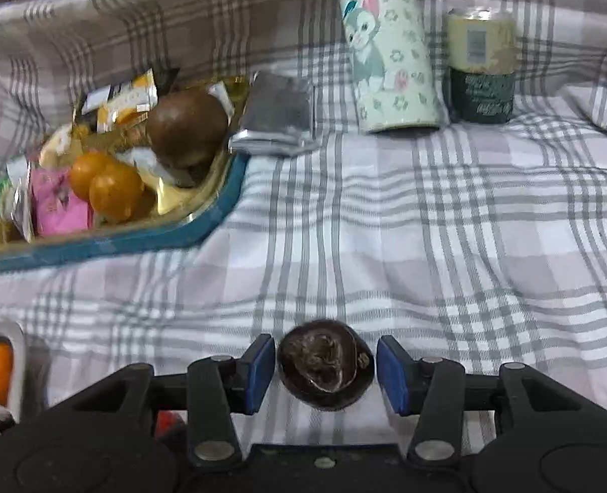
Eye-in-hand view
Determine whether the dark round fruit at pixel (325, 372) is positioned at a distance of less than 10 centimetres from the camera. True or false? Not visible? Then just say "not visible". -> false
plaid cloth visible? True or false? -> true
